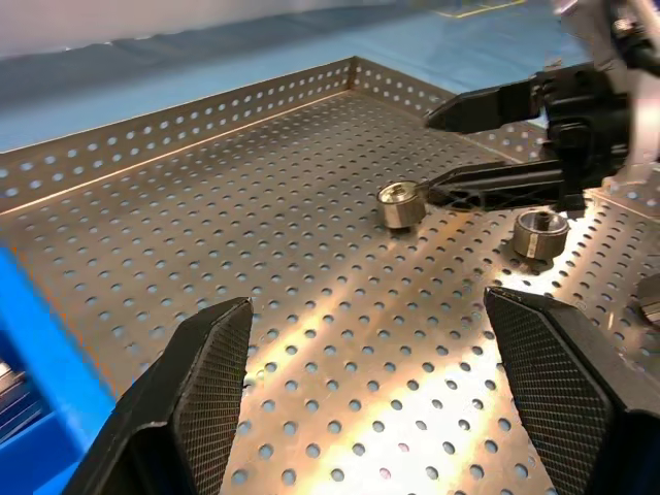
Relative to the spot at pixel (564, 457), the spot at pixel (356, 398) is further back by 0.140 m.
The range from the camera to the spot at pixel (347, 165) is 0.375 m.
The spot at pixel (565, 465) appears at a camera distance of 0.070 m.
